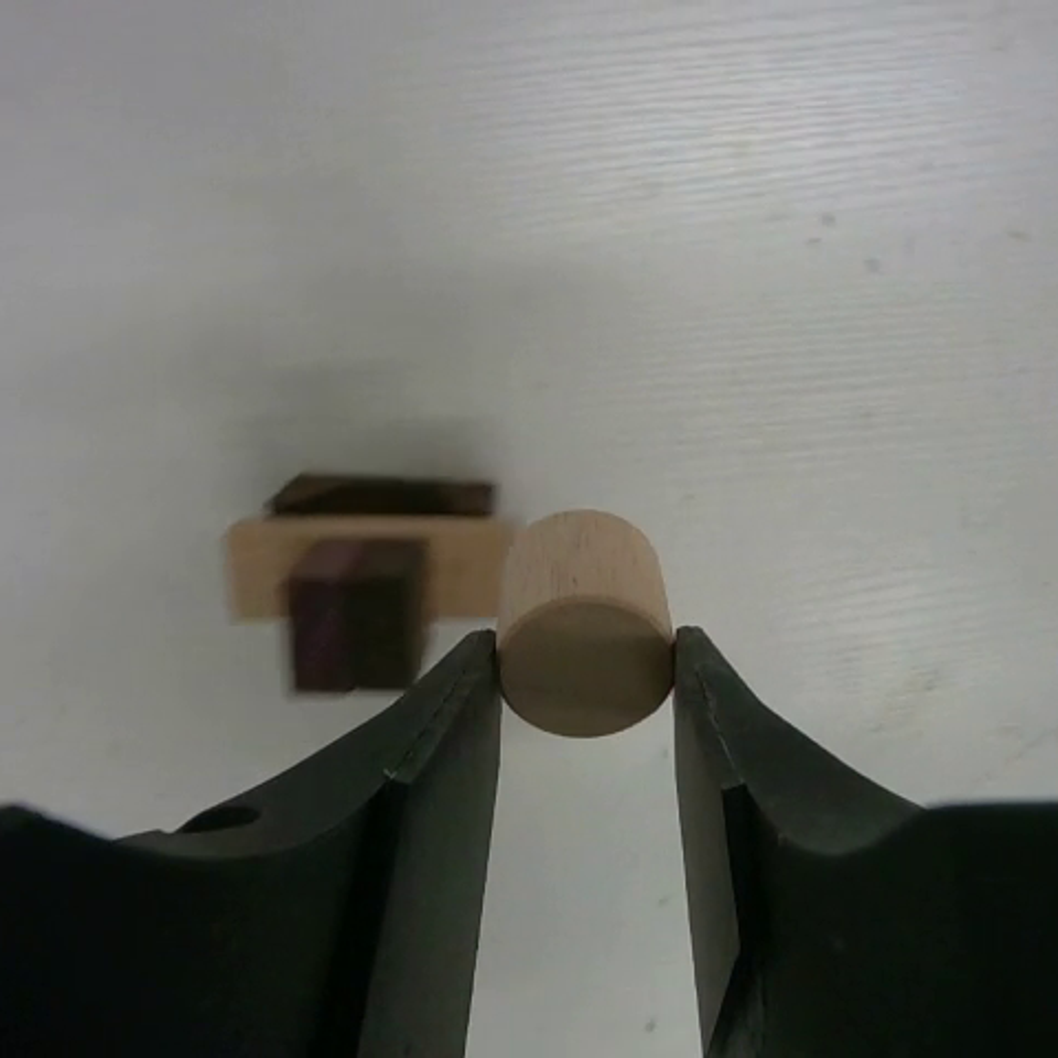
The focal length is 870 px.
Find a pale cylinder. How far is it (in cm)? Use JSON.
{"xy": [583, 607], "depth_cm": 14.0}
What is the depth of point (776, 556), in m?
0.278
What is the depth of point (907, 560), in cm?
28.1
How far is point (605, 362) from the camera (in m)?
0.254
